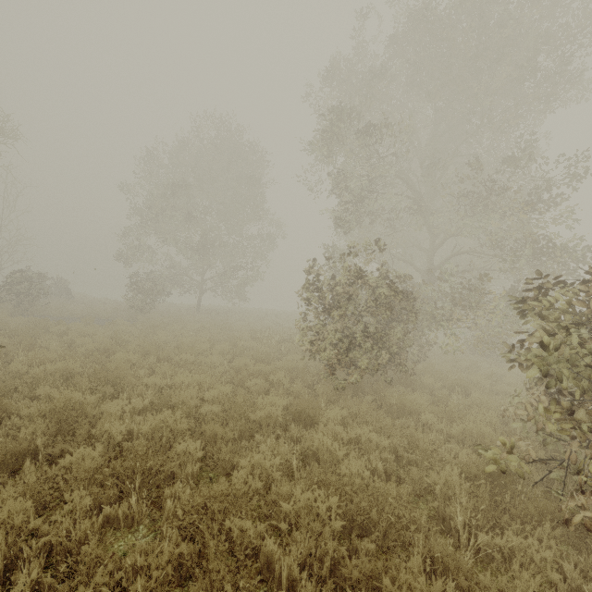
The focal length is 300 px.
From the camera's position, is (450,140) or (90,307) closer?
(450,140)

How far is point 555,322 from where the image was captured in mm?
4301

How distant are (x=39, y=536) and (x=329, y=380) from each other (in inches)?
273

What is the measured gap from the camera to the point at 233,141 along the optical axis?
21.6 m

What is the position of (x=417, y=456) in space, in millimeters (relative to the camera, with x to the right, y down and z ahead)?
(1931, 2548, 4699)

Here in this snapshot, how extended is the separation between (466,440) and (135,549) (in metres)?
5.50

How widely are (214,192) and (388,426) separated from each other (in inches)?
870

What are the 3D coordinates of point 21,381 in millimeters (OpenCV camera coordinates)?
(-5983, 1866, 6457)

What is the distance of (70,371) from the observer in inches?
278

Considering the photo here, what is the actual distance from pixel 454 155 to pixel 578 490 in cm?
1496

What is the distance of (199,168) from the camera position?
2189 cm

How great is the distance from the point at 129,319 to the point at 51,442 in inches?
680

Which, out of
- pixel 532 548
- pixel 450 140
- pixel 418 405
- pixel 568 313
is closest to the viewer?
pixel 532 548

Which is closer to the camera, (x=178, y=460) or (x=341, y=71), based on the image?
(x=178, y=460)

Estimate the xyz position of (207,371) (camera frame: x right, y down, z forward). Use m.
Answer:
(-2.48, 2.12, 8.31)

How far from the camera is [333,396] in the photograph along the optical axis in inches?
282

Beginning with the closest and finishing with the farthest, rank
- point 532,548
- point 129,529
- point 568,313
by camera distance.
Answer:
1. point 532,548
2. point 129,529
3. point 568,313

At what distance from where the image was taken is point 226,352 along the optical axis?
1085 cm

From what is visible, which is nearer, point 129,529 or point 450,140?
point 129,529

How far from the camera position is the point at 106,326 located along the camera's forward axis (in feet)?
44.5

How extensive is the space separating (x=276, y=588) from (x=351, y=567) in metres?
0.76

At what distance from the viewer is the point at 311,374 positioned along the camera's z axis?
8.55m

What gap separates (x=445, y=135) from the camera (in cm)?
1647
